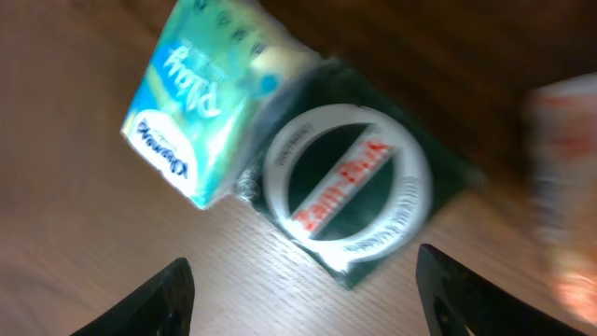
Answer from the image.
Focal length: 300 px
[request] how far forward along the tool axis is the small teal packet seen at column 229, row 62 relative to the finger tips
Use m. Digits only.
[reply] 0.029
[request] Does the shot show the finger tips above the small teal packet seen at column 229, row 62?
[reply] no
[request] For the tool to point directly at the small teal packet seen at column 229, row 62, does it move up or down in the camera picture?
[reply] up
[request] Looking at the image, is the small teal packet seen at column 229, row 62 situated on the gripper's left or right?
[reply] left
